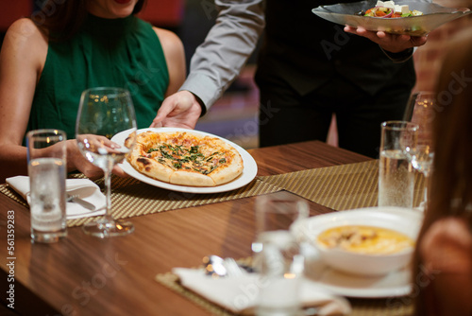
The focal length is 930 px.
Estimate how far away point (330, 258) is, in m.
1.352
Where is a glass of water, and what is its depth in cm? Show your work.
Location: (424, 136)
Edges: (421, 207), (423, 92)
Span in pixels = sqrt((423 - 421)^2 + (207 - 92)^2) = 115 px
True span: about 20.8 cm
Depth = focal length * true span / span in pixels = 930 * 20.8 / 115 = 168.2 cm
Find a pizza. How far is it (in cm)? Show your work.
Location: (185, 158)
Edges: (125, 145), (243, 166)
Span in pixels = sqrt((243 - 125)^2 + (166 - 145)^2) = 120 px
True span: about 24.3 cm
Depth = focal length * true span / span in pixels = 930 * 24.3 / 120 = 188.3 cm
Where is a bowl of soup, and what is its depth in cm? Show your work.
Location: (362, 238)
Edges: (298, 238), (415, 238)
Span in pixels = 415 - 298 = 117 px
True span: about 17.6 cm
Depth = focal length * true span / span in pixels = 930 * 17.6 / 117 = 139.9 cm
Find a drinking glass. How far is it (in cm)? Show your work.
Location: (98, 144)
Edges: (104, 87), (106, 237)
Span in pixels = sqrt((106 - 104)^2 + (237 - 87)^2) = 150 px
True span: about 25.0 cm
Depth = focal length * true span / span in pixels = 930 * 25.0 / 150 = 155.0 cm
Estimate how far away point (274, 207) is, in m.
1.301
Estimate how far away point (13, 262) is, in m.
1.474
